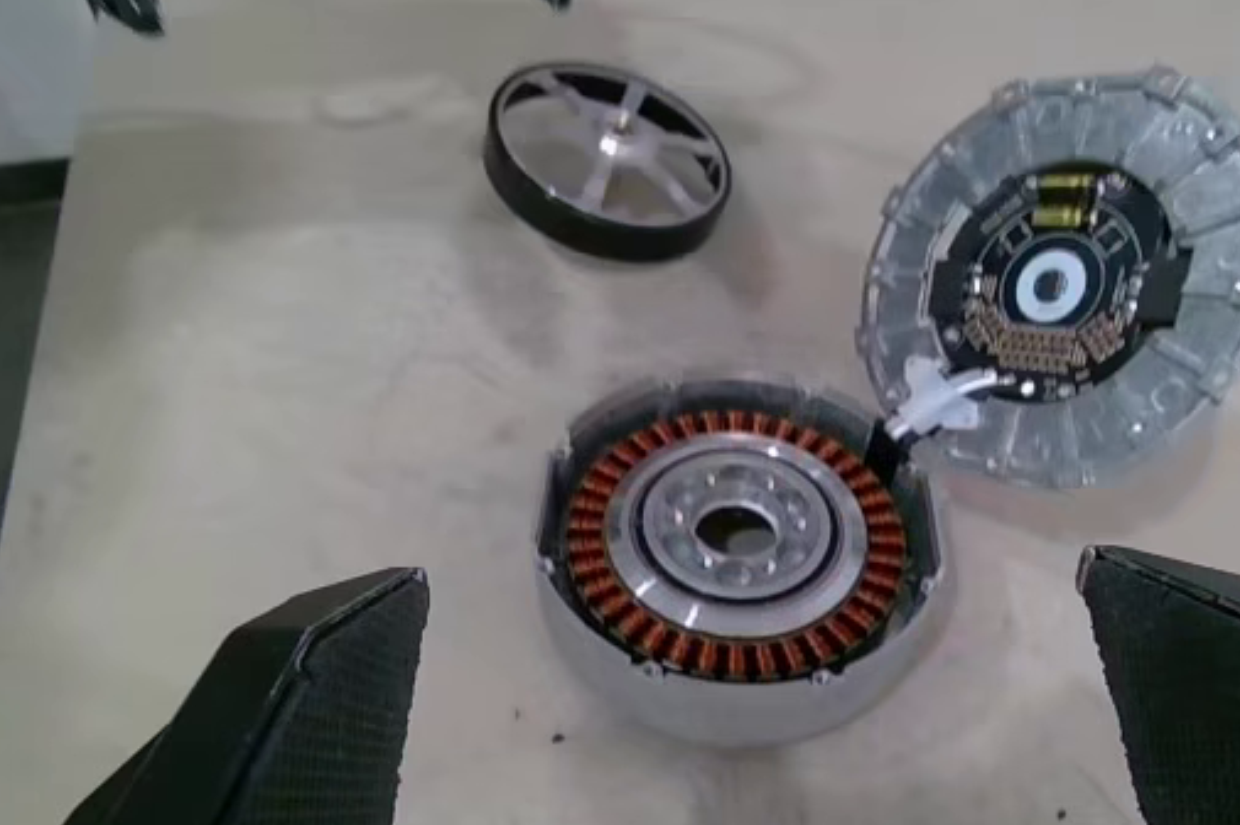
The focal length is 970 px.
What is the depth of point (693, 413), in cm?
24.8
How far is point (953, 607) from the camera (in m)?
0.232
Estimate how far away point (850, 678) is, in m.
0.197
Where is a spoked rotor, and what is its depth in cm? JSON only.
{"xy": [612, 160], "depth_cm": 31.0}
